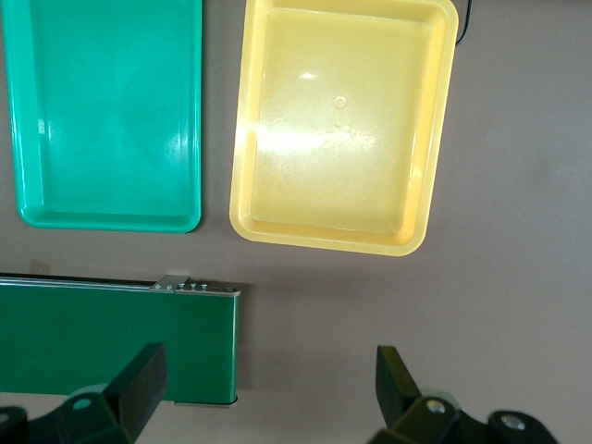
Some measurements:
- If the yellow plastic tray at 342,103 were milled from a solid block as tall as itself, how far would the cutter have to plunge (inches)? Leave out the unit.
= 1
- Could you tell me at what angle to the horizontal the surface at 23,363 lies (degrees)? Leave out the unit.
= 2
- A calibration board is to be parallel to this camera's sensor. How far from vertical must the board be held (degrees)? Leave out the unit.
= 82
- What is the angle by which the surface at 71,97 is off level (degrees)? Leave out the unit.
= 0
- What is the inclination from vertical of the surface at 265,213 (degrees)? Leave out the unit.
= 88
